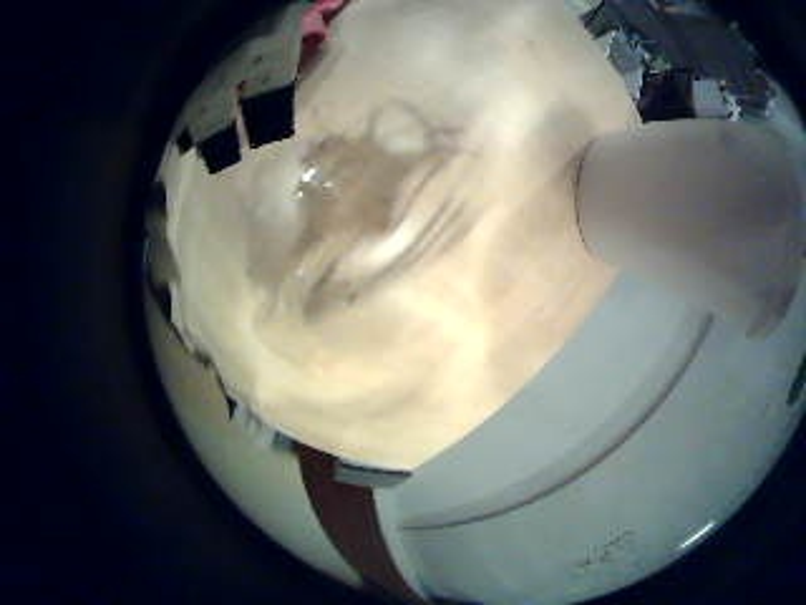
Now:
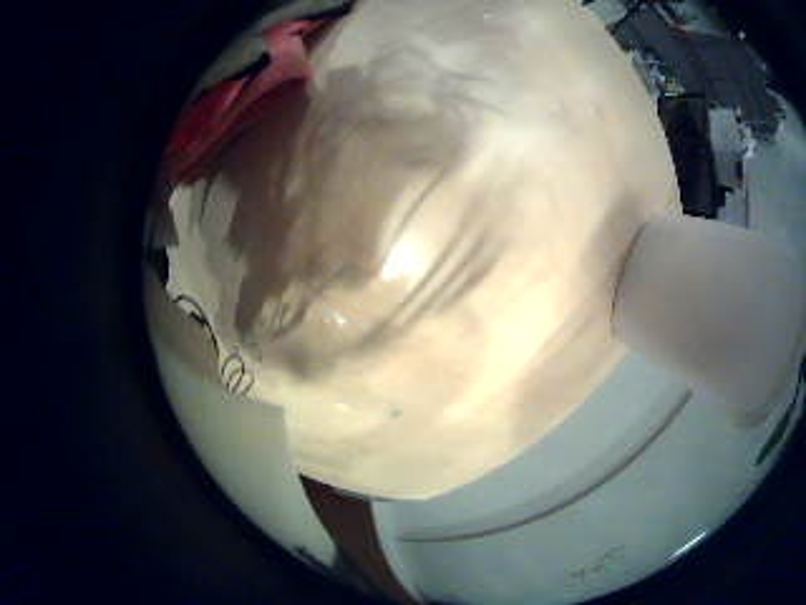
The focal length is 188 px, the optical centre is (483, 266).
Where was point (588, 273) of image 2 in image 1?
[535, 162]
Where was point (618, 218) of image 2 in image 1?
[561, 120]
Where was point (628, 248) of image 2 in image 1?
[581, 152]
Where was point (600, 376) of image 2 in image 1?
[582, 307]
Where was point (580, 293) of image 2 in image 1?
[530, 181]
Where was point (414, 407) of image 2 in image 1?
[370, 292]
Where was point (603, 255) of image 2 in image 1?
[550, 150]
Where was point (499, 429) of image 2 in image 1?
[470, 352]
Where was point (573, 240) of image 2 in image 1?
[511, 128]
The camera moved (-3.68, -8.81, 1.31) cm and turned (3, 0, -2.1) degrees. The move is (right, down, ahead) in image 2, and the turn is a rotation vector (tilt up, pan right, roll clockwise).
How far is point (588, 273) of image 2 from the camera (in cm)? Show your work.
Same point in image 1: (535, 162)
Lens distortion: too large to triangulate
Depth ≈ 14.3 cm
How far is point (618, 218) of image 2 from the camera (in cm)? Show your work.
Same point in image 1: (561, 120)
Lens distortion: too large to triangulate
Depth ≈ 14.0 cm
